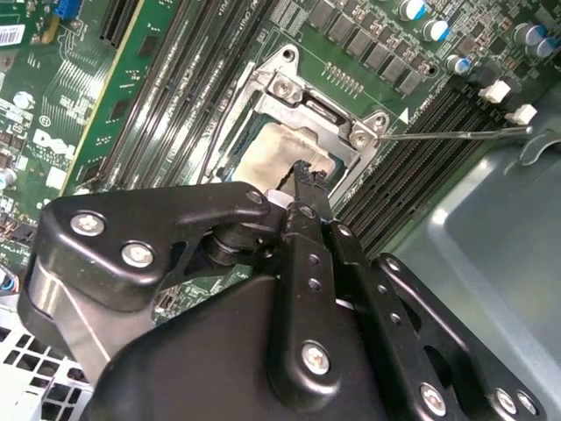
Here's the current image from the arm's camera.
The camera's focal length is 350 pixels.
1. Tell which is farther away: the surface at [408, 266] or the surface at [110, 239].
the surface at [408, 266]
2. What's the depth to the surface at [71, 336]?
2.6 in
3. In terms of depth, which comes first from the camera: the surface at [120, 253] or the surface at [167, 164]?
the surface at [120, 253]
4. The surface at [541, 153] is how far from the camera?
6.5 in
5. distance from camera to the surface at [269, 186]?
7.2 in
